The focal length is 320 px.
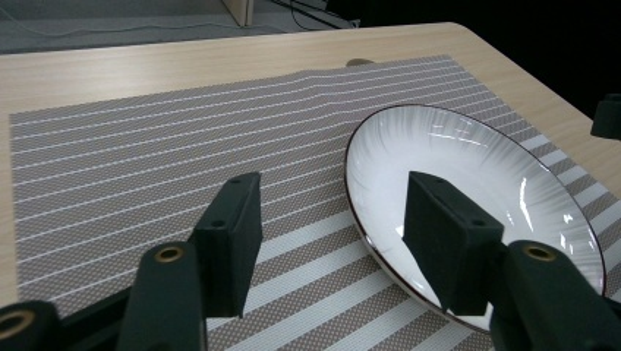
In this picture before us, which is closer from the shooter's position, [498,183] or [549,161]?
[498,183]

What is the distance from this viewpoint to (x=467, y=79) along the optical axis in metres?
0.387

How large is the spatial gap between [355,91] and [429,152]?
9.8cm

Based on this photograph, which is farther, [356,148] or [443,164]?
[443,164]

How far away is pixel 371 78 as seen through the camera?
0.341m

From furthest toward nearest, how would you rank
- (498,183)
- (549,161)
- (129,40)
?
1. (129,40)
2. (549,161)
3. (498,183)

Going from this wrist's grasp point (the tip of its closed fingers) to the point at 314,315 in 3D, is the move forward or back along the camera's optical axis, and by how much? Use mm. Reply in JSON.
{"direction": "forward", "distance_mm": 64}

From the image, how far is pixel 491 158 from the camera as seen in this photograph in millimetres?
270

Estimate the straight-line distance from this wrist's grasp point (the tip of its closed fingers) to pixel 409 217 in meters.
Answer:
0.026

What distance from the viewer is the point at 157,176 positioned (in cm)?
21.0

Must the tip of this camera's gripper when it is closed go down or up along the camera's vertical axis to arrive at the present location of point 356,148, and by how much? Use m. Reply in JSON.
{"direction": "up", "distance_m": 0.027}

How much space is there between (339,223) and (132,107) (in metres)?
0.179

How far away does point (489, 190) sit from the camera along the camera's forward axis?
264 millimetres

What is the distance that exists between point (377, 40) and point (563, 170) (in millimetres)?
251

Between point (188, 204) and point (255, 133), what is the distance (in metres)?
0.080

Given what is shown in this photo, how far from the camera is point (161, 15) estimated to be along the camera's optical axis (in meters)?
1.503

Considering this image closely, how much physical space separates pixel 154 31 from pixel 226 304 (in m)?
1.639

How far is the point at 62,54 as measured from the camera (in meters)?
0.262

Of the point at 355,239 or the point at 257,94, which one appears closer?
the point at 355,239

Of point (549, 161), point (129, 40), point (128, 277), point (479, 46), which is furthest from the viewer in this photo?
point (129, 40)

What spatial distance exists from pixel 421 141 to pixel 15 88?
31.4 cm

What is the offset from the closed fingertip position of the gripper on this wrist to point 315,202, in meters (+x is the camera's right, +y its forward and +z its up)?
(-0.006, 0.112, -0.011)

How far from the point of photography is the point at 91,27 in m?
1.330

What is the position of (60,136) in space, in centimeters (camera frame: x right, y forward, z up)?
(-16.9, 21.3, 2.6)

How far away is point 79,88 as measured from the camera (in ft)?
0.799

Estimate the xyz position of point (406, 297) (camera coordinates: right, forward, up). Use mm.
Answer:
(59, 196, -76)

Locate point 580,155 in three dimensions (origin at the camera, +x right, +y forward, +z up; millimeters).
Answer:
(291, 340, 22)
